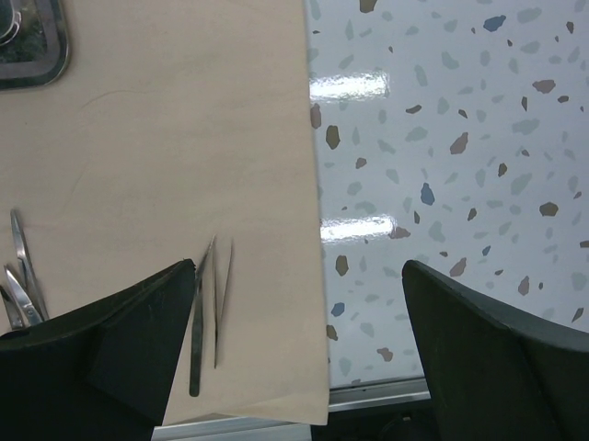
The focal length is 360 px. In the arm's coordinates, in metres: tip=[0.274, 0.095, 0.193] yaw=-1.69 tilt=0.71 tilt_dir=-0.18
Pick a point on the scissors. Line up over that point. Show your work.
Scissors: pixel (23, 299)
Spot straight below the gripper: (289, 211)
Error right in the picture ≈ -0.243 m
Error up in the picture ≈ -0.077 m
Picture right, in the arm's axes = (cos(yaw), sin(yaw)) = (cos(-1.69), sin(-1.69)) = (-0.119, -0.993)
Picture up, in the arm's axes = (-sin(yaw), cos(yaw)) = (0.993, -0.119)
Move = error right · picture right + error up · picture up = -0.243 · (-0.119, -0.993) + (-0.077) · (0.993, -0.119) = (-0.048, 0.250) m
Target = tip + move = (0.274, 0.095) + (-0.048, 0.250) = (0.226, 0.345) m
Distance to move = √((-0.048)² + 0.250²) = 0.255 m
Lined up to begin with (within 0.02 m)? 0.255 ≥ 0.02, so no
